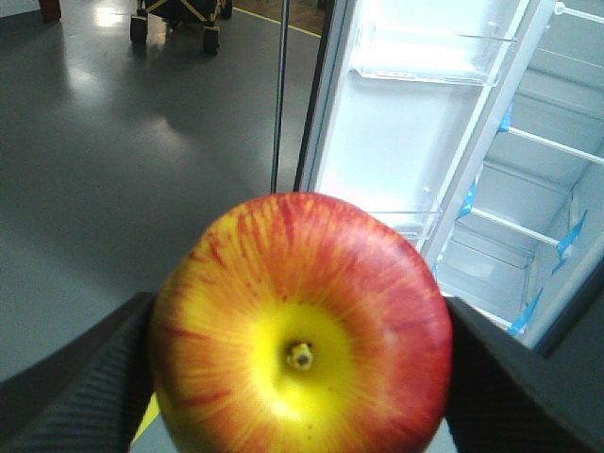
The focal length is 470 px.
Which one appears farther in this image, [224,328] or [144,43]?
[144,43]

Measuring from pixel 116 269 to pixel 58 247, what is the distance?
25.9 centimetres

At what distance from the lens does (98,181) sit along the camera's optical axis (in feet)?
7.17

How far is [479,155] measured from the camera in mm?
1070

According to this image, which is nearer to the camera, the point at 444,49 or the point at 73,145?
the point at 444,49

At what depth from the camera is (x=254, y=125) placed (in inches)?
111.47

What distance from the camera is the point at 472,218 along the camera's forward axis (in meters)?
1.70

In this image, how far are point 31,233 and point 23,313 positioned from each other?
41.4 cm

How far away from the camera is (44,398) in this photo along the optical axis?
0.233 feet

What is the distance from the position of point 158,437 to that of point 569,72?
1.56m

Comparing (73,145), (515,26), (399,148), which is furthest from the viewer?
(73,145)

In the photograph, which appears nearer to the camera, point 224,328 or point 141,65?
point 224,328

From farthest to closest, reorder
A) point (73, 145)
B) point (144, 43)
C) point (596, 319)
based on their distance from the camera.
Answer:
point (144, 43) → point (73, 145) → point (596, 319)

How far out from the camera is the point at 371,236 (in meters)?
0.10

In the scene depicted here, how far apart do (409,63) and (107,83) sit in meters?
2.62

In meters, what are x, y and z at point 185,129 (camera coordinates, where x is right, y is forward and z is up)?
(-0.661, 2.671, 0.468)

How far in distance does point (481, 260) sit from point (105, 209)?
1558 mm

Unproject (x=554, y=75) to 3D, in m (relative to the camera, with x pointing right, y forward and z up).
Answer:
(0.731, 1.353, 0.394)

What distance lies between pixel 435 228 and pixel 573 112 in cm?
60.2

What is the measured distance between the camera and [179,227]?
6.619 ft

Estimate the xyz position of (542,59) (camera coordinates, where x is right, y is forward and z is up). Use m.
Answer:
(0.694, 1.351, 0.437)

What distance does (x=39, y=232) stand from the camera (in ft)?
6.17

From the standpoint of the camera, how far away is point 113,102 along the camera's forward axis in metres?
2.79
